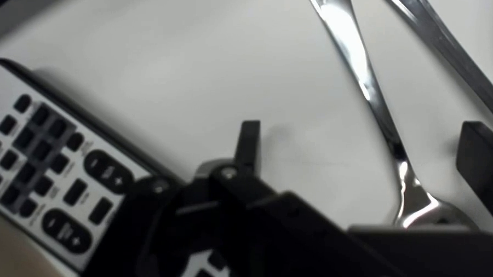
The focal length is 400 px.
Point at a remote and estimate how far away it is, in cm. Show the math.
Position in the image: (21, 146)
Endpoints: (4, 216), (83, 111)
Apparent span = √((83 - 4)² + (216 - 111)²) = 131 px
Real span ≈ 5.0 cm
Distance = focal length · real span / apparent span = 400 · 5.0 / 131 = 15.3 cm
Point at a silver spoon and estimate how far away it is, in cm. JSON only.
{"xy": [423, 209], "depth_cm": 17.2}
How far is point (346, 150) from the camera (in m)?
0.176
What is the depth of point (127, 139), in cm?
17.9
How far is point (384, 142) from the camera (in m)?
0.176
